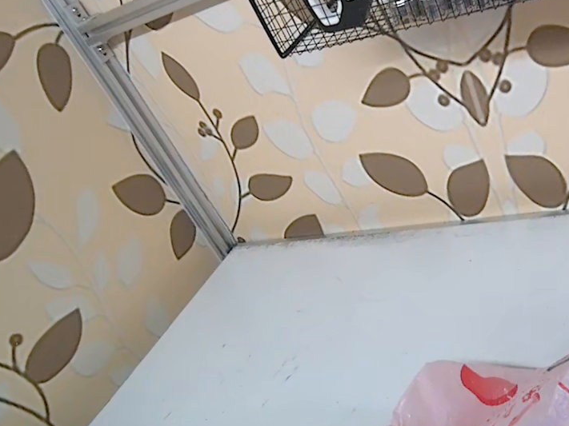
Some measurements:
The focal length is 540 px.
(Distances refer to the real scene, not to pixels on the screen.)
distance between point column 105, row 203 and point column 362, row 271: 45.7 cm.
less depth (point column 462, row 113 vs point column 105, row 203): Point column 462, row 113.
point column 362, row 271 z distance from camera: 81.3 cm.
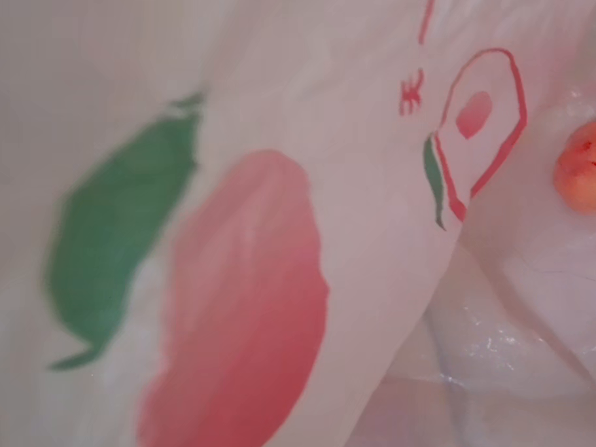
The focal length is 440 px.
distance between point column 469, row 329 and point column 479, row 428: 5.1 cm.
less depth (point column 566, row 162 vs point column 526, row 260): Point column 566, row 162.
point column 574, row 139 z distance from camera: 18.4 cm.
